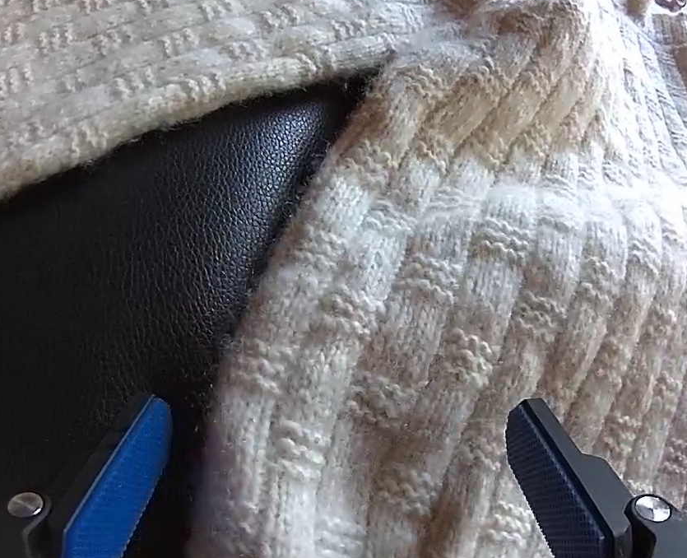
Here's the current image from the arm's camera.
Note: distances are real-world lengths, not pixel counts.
* **direct distance pixel [625, 417]–pixel [536, 267]:** 5.4 cm
* **distance pixel [319, 72] to pixel [400, 50]:** 3.5 cm
* **nearer to lens (pixel [625, 417] / pixel [319, 72]):** Pixel [625, 417]
